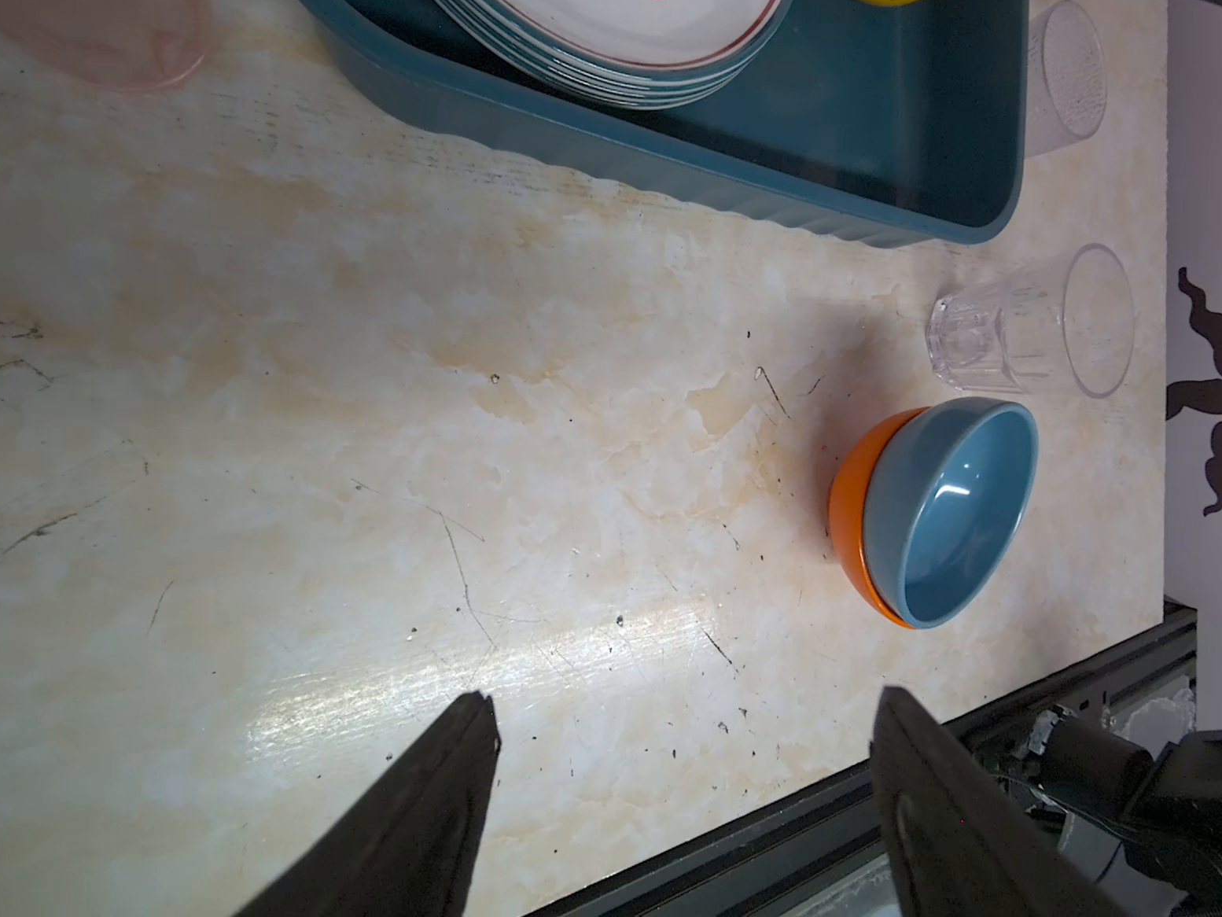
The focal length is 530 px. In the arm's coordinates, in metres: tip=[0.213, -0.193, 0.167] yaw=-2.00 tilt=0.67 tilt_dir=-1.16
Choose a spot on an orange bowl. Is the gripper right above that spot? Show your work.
Orange bowl: at (852, 513)
Going straight down, the gripper lands at: (503, 551)
Error right in the image: about 0.163 m
Error up in the image: about 0.011 m
Image right, in the arm's axes = (cos(yaw), sin(yaw)) = (cos(-2.00), sin(-2.00)) = (-0.416, -0.909)
Image up, in the arm's axes = (-sin(yaw), cos(yaw)) = (0.909, -0.416)
Move = error right * image right + error up * image up = 0.163 * (-0.416, -0.909) + 0.011 * (0.909, -0.416) = (-0.058, -0.153) m
Target = tip + move = (0.213, -0.193) + (-0.058, -0.153) = (0.155, -0.346) m
Distance to move = sqrt((-0.058)^2 + (-0.153)^2) = 0.164 m
Lined up (within 0.02 m)? 0.164 >= 0.02, so no
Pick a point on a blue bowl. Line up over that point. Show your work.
Blue bowl: at (954, 513)
Going straight down, the gripper lands at: (503, 551)
Error right in the image: about 0.251 m
Error up in the image: about 0.004 m
Image right, in the arm's axes = (cos(yaw), sin(yaw)) = (cos(-2.00), sin(-2.00)) = (-0.416, -0.909)
Image up, in the arm's axes = (-sin(yaw), cos(yaw)) = (0.909, -0.416)
Move = error right * image right + error up * image up = 0.251 * (-0.416, -0.909) + 0.004 * (0.909, -0.416) = (-0.101, -0.230) m
Target = tip + move = (0.213, -0.193) + (-0.101, -0.230) = (0.112, -0.423) m
Distance to move = sqrt((-0.101)^2 + (-0.230)^2) = 0.251 m
Lined up before the move (within 0.02 m)? 0.251 >= 0.02, so no
